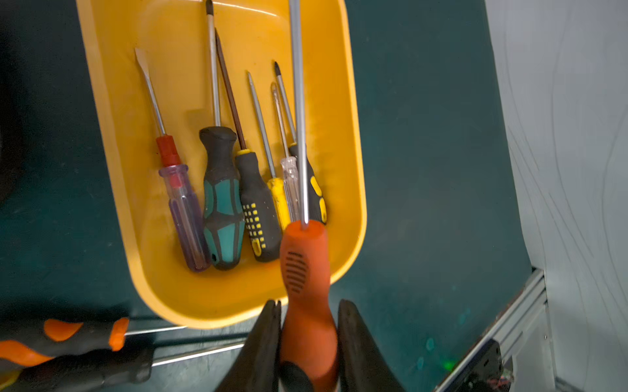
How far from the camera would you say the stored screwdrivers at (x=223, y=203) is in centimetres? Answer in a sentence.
The distance from the camera to the stored screwdrivers at (x=223, y=203) comes out to 17 cm.
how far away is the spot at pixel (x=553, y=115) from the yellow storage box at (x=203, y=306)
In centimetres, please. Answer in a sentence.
The direct distance between the yellow storage box at (x=203, y=306) and the spot at pixel (x=553, y=115) works out to 56 cm.
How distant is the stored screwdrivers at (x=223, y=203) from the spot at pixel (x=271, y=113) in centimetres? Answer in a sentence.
The straight-line distance between the spot at pixel (x=271, y=113) and the stored screwdrivers at (x=223, y=203) is 9 cm.
